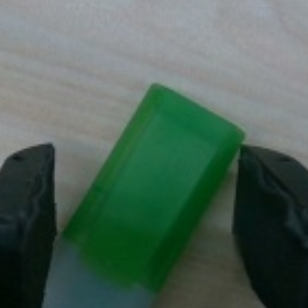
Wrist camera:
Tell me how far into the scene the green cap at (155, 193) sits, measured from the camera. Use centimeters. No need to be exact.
Roughly 11 centimeters from the viewpoint.
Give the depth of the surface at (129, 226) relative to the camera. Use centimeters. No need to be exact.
It's about 10 centimeters away.
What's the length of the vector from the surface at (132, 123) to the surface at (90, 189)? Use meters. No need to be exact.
My estimate is 0.02 meters.
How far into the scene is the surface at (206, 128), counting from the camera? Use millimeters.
About 111 millimeters from the camera.
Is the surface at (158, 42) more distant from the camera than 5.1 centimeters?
yes
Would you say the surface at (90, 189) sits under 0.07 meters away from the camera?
no
